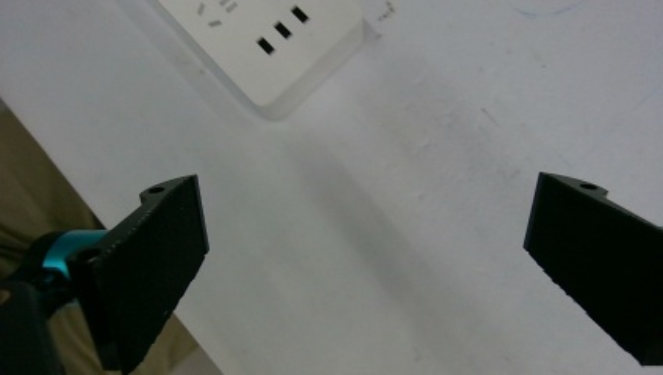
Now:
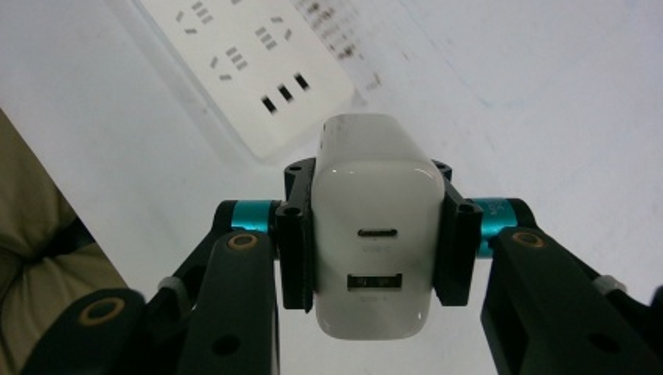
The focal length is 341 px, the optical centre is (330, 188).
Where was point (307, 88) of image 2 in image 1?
[306, 20]
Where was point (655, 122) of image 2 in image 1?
out of view
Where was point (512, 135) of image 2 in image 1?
[567, 47]
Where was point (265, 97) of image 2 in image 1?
[260, 38]
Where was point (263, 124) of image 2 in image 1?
[261, 68]
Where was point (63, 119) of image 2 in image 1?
[61, 101]
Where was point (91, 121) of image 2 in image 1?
[88, 99]
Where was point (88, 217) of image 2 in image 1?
[93, 201]
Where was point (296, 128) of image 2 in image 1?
[299, 68]
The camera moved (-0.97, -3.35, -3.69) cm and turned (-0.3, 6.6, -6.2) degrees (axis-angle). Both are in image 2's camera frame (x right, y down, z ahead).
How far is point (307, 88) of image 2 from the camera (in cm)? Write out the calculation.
Same point in image 1: (306, 20)
Lens distortion: small
With the camera's turn undone = (306, 20) rotated by (0.3, -6.6, 6.2) degrees = (285, 12)
Disparity in y = 12 − 88 = -76 px
Pixels from centre = 12 − 188 = -176 px
Depth = (focal length × move down − pixels from centre × move ahead) / disparity = (341 × (-3.35) − (-176) × (-3.69)) / (-76) = (-1142.35 − 649.44) / (-76) = -1791.79 / (-76) = 23.6 cm
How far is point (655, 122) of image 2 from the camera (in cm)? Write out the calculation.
Same point in image 1: out of view, so can't triangulate
Depth by eye ≈ 27.2 cm
